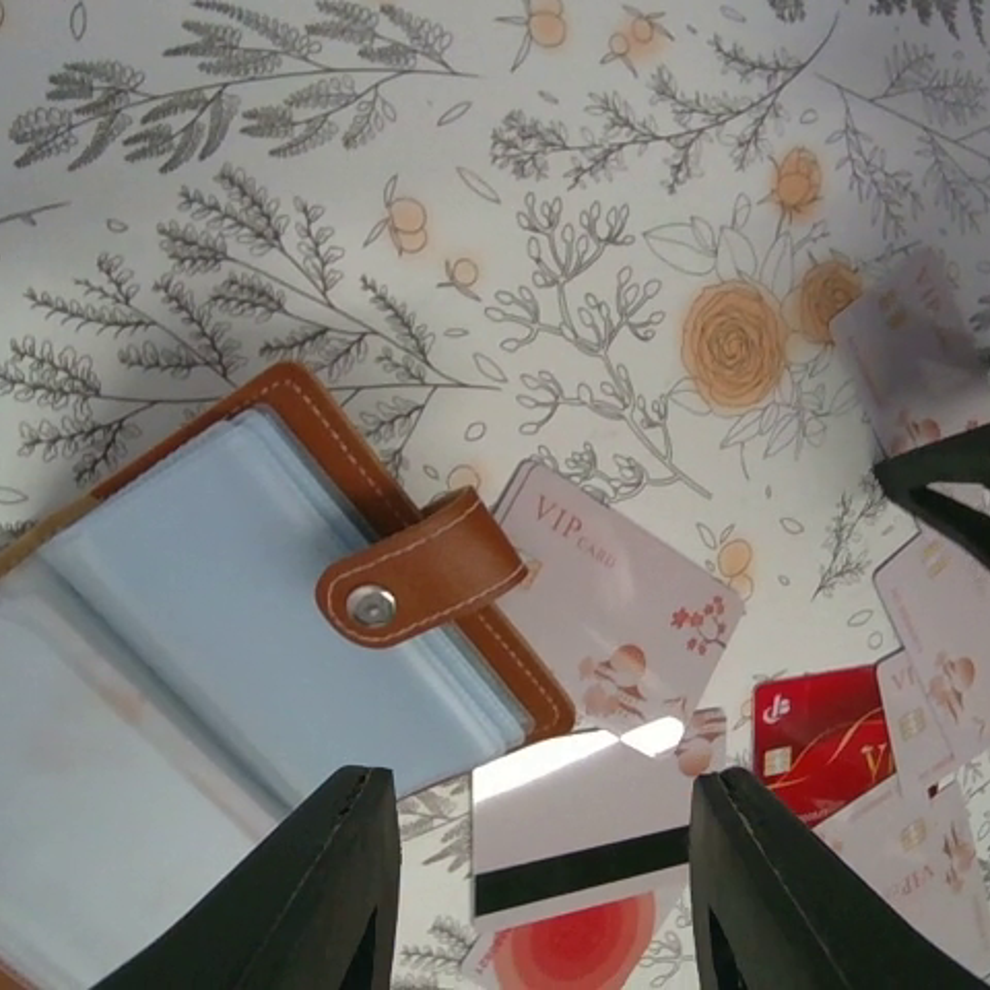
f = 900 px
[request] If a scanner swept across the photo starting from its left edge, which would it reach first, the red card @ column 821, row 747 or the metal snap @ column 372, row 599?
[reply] the metal snap
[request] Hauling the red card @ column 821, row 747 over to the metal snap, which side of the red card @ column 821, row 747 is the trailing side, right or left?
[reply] right
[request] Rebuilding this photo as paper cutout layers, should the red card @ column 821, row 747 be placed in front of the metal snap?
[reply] no
